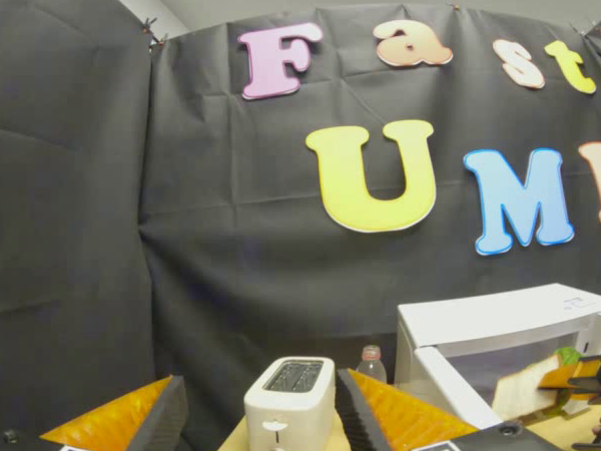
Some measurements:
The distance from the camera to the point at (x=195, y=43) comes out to 104.8 centimetres.
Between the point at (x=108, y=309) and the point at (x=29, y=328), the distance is 23.5 centimetres.
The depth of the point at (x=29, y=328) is 44.4 centimetres.
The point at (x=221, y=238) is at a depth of 84.4 centimetres.
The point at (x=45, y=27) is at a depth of 51.0 centimetres.
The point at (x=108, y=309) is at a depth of 66.9 centimetres.
